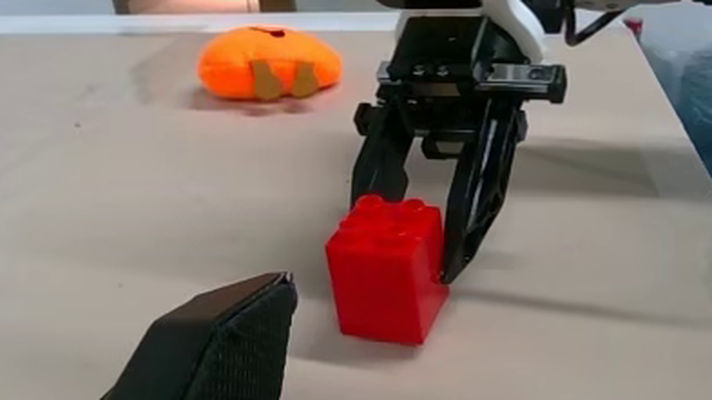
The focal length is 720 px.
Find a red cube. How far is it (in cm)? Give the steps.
Pixel: (383, 250)
Edges: (380, 198), (394, 340)
Size in the image = √((394 - 380)² + (340 - 198)²) = 143 px
True size ≈ 5.0 cm
Distance from the camera = focal length · true size / size in the image = 720 · 5.0 / 143 = 25.2 cm
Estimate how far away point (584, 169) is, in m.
0.383
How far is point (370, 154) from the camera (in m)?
0.287
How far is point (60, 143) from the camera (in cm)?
43.4
